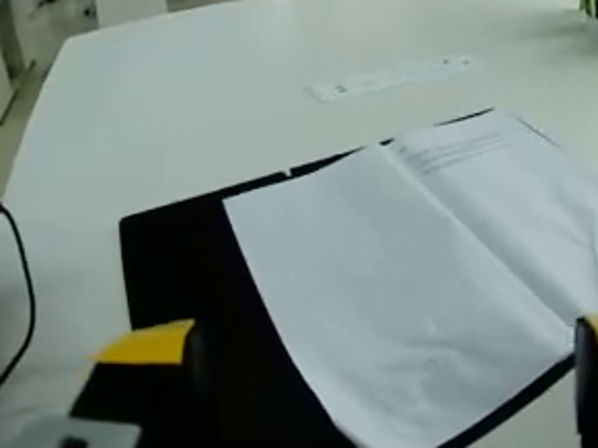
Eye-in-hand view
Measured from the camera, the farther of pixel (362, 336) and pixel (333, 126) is pixel (333, 126).
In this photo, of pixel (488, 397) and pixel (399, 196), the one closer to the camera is pixel (488, 397).
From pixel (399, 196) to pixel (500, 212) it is 9.8 centimeters.
